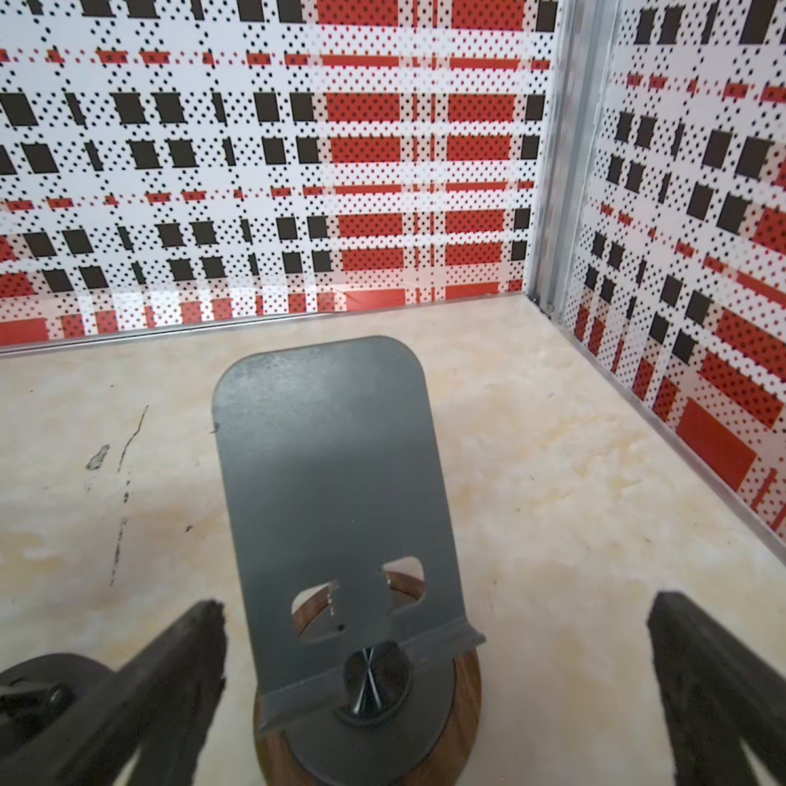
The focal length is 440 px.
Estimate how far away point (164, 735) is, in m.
0.079
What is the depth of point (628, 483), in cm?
28.1
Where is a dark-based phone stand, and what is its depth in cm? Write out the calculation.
Pixel: (362, 451)
Opposite edges: (241, 581), (455, 553)
Size in the image = √((455 - 241)² + (581 - 553)²) = 216 px
Physical size ≈ 6.6 cm
Depth = focal length × physical size / size in the image = 440 × 6.6 / 216 = 13.4 cm
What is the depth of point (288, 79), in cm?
38.4
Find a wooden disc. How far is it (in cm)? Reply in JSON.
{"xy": [270, 748], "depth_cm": 16.6}
